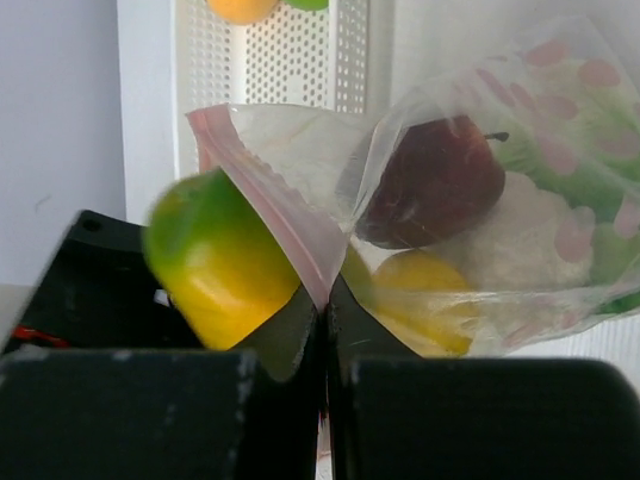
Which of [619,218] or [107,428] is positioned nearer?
[107,428]

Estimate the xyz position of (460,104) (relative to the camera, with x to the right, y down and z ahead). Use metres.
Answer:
(0.122, -0.120, 0.398)

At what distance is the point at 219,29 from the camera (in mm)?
561

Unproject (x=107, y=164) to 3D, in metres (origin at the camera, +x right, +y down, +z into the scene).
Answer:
(-0.395, -0.142, 0.851)

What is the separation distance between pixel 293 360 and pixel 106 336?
0.515 ft

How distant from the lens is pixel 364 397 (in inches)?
1.38

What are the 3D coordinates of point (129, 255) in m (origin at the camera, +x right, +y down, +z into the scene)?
(-0.091, 0.007, 0.221)

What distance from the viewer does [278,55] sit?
53.8 cm

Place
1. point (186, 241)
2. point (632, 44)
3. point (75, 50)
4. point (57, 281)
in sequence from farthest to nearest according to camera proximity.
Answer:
point (75, 50), point (632, 44), point (57, 281), point (186, 241)

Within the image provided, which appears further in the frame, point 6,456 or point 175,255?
point 175,255

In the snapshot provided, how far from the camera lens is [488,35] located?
396 mm

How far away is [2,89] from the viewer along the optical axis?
0.698 metres

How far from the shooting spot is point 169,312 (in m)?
0.228

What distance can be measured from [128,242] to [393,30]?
1.152 ft

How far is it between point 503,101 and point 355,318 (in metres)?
0.347

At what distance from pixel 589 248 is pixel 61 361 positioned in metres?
0.376

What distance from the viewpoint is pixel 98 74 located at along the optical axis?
805 millimetres

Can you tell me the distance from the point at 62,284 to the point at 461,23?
15.11 inches

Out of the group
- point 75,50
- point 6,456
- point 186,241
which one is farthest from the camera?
point 75,50

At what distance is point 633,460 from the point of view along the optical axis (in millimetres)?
29

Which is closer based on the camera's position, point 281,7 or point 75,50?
point 281,7

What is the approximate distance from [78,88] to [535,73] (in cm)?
73.4

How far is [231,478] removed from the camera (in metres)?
0.032
